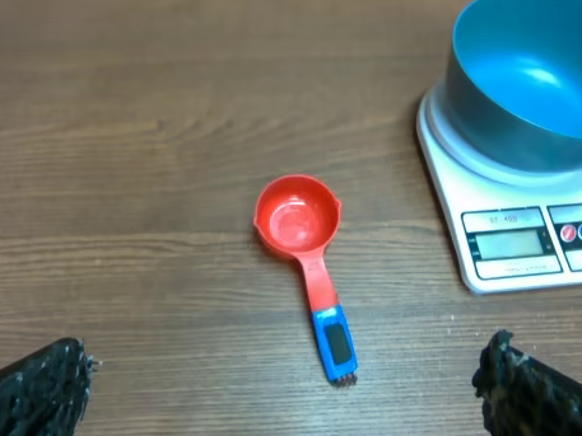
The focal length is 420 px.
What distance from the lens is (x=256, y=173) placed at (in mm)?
368

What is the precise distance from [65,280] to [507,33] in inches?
16.71

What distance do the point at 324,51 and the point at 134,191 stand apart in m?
0.256

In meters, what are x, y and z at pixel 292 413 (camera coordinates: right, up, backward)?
(0.001, -0.129, -0.272)

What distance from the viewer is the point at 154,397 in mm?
274

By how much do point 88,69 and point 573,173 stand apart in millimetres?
468

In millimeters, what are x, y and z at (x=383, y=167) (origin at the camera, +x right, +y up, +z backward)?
(84, 46, -376)

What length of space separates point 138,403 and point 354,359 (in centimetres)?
14.6

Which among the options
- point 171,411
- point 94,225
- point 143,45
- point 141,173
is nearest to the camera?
point 171,411

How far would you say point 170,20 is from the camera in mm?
474

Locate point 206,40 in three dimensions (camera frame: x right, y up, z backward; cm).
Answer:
(-9.4, 19.9, -45.9)

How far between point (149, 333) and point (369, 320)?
0.159 metres

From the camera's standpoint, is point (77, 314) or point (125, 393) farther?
point (77, 314)

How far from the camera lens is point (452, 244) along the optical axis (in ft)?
1.111

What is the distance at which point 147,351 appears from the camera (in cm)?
28.8

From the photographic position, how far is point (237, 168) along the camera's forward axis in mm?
370

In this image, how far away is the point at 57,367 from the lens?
0.084 meters

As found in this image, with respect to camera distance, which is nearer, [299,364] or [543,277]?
[299,364]

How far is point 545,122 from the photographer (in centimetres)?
35.9

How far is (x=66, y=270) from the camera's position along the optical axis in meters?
0.315

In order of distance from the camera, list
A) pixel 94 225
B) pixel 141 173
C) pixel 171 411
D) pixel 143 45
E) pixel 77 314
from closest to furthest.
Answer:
pixel 171 411 → pixel 77 314 → pixel 94 225 → pixel 141 173 → pixel 143 45

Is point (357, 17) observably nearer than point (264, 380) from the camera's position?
No

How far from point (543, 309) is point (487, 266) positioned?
0.055 m
